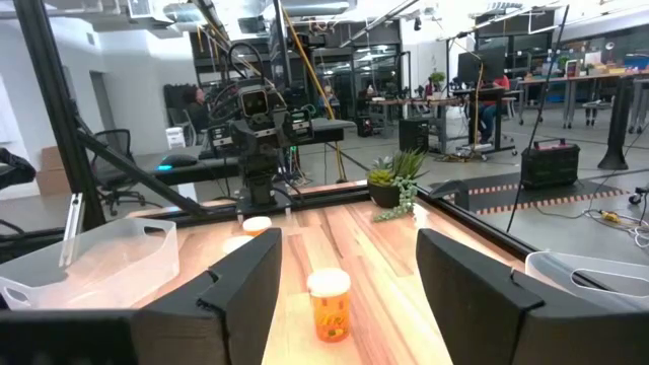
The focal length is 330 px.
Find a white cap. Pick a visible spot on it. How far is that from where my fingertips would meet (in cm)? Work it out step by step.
Where the fingertips would meet: at (354, 239), depth ≈ 10.9 cm
White cap: at (328, 282), depth ≈ 35.1 cm
Forward = object depth - fingertip depth = 35.1 - 10.9 = 24.2 cm
Right of the fingertips ≈ -0.4 cm
Down from the fingertips ≈ 8.7 cm
Distance = √(forward² + right² + down²) = √(24.2² + (-0.4)² + 8.7²) = 25.7 cm
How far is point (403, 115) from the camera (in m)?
4.927
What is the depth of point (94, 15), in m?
4.456
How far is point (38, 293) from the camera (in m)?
0.375
